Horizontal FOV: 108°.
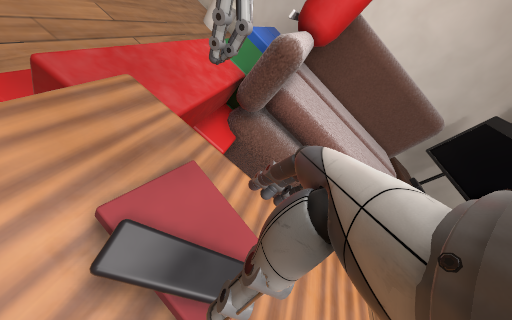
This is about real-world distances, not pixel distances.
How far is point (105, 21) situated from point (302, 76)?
3.980ft

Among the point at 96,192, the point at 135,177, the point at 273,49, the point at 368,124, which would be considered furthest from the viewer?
the point at 368,124

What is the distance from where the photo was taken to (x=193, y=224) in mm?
285

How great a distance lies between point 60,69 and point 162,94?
0.170 meters

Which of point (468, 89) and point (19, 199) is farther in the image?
point (468, 89)

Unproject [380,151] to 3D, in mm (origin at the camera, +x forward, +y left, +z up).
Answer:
(1558, -1028, 70)

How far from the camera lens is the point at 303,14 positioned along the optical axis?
1087 millimetres

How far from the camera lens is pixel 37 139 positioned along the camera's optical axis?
0.798ft

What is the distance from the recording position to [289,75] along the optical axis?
26.05 inches

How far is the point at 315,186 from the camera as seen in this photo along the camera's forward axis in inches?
3.65

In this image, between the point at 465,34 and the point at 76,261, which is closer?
the point at 76,261

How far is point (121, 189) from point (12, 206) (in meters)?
0.097

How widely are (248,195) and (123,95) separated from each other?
31.7cm

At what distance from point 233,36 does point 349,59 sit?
1.515 metres

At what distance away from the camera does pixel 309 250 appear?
8.1 centimetres

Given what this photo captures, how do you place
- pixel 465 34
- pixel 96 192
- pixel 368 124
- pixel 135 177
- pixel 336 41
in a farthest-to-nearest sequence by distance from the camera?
pixel 465 34 → pixel 368 124 → pixel 336 41 → pixel 135 177 → pixel 96 192

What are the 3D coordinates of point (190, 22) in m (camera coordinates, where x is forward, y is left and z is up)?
(1.776, 0.617, 1.294)

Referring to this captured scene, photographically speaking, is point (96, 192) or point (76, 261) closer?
point (76, 261)

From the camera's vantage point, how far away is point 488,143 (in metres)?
1.660

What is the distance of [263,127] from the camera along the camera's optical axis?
852 mm

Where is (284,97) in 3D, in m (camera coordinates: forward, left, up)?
(0.845, -0.128, 0.280)

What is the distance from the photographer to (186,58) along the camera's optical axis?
602 mm

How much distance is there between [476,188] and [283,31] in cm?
232.1
